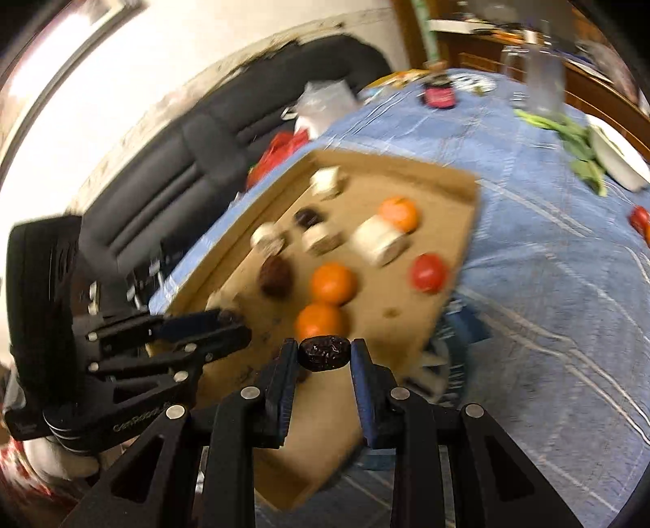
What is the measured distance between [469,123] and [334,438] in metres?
0.432

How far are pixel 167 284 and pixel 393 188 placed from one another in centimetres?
30.2

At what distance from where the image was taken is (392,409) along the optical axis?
0.069 metres

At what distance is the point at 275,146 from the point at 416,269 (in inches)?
25.19

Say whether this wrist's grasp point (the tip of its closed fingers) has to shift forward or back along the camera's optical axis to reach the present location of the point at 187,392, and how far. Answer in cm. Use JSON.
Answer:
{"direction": "back", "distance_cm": 3.5}

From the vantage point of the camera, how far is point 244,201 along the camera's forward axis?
1.076 feet

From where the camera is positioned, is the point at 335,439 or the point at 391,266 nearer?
the point at 335,439

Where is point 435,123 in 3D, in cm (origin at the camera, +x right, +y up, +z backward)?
(17.6, 24.0, -29.8)

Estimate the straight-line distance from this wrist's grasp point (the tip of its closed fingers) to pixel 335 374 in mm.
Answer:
56

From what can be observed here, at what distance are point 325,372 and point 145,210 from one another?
1096 mm

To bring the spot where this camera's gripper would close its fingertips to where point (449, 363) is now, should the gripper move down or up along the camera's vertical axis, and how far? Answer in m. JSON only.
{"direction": "down", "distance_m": 0.023}

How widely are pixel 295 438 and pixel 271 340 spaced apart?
0.083 m

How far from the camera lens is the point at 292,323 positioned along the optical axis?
8.05 inches

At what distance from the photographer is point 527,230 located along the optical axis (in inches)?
6.89

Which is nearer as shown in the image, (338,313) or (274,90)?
(338,313)

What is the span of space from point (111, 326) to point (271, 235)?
16.5 cm

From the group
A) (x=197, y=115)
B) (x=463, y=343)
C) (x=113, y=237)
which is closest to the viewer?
(x=463, y=343)

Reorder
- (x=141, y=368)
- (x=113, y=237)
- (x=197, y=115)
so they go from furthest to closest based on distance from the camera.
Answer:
1. (x=113, y=237)
2. (x=197, y=115)
3. (x=141, y=368)

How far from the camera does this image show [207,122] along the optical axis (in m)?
0.806

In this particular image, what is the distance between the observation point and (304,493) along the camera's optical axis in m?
0.110

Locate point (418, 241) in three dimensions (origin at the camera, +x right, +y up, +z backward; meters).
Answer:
(0.087, 0.035, -0.210)

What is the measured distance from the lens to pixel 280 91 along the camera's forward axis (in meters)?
0.839

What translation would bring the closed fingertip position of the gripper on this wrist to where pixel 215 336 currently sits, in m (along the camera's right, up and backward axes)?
(-0.067, 0.001, -0.014)

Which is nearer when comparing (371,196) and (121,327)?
(121,327)

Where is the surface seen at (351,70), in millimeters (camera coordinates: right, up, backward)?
(143, 992, -863)

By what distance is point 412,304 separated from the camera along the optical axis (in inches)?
7.22

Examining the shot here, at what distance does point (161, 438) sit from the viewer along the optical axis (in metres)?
0.050
